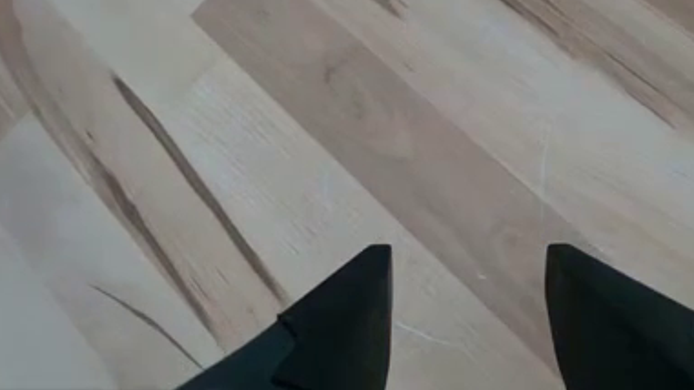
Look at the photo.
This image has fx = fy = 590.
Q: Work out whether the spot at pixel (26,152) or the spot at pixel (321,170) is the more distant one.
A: The spot at pixel (26,152)
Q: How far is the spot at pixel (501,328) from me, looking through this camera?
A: 0.212 metres
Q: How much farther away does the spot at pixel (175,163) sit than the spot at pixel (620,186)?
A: 0.060 metres
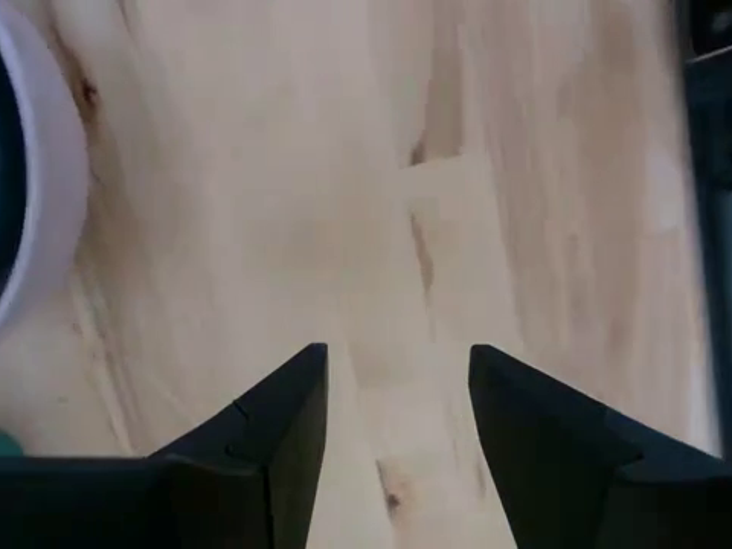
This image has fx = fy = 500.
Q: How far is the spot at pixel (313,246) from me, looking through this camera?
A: 0.265 metres
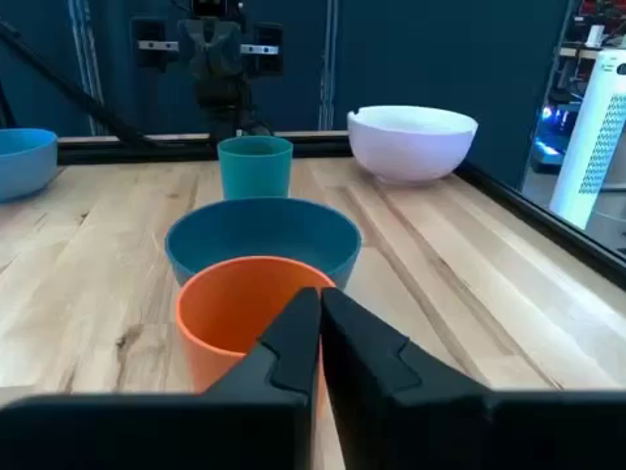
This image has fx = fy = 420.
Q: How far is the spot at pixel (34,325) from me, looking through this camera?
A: 0.319 metres
